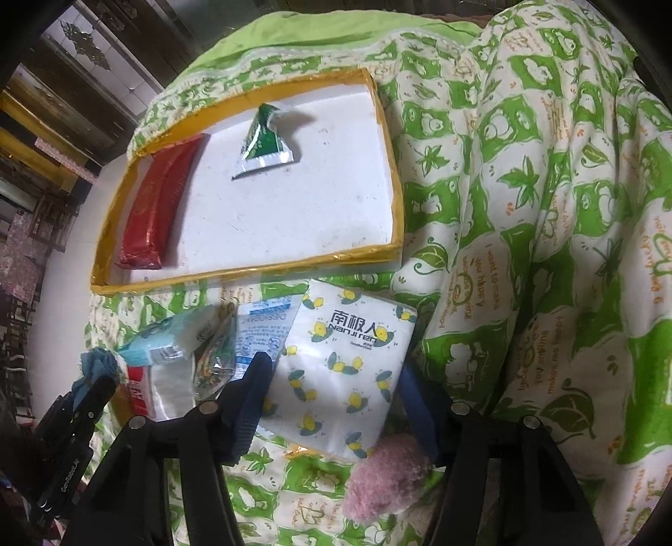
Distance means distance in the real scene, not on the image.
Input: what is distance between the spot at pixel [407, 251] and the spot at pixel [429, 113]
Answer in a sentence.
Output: The real-world distance between the spot at pixel [407, 251] and the spot at pixel [429, 113] is approximately 12.7 cm.
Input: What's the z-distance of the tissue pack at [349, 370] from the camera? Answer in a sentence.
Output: The photo places the tissue pack at [349, 370] at a depth of 10.1 cm.
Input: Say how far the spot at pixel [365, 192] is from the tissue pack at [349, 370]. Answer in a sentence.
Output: The tissue pack at [349, 370] lies at a distance from the spot at pixel [365, 192] of about 12.7 cm.
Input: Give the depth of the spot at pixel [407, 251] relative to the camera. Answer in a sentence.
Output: The photo places the spot at pixel [407, 251] at a depth of 15.3 cm.
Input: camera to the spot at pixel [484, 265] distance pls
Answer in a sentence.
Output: The spot at pixel [484, 265] lies at roughly 10.2 cm from the camera.
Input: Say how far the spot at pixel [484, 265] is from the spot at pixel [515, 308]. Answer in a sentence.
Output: The distance of the spot at pixel [484, 265] from the spot at pixel [515, 308] is about 2.6 cm.
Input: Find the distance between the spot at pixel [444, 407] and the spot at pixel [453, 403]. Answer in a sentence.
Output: distance from the spot at pixel [444, 407] to the spot at pixel [453, 403] is roughly 0.4 cm
